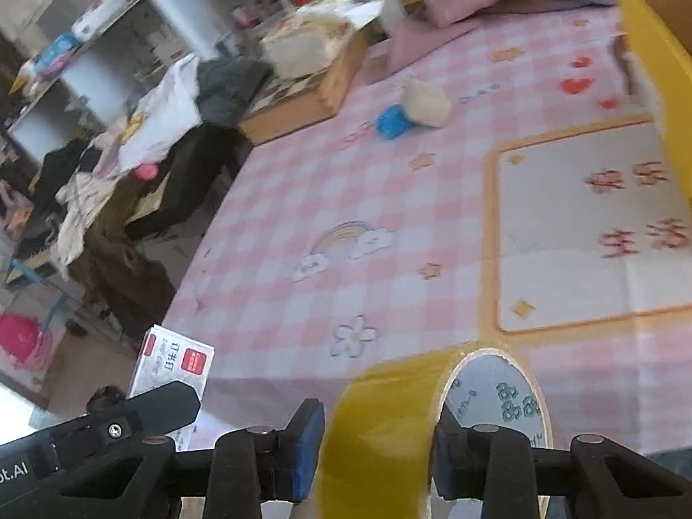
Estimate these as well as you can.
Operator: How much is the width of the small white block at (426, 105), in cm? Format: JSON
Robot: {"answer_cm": 5.3}
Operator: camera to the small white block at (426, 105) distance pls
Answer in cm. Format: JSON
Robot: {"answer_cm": 45.3}
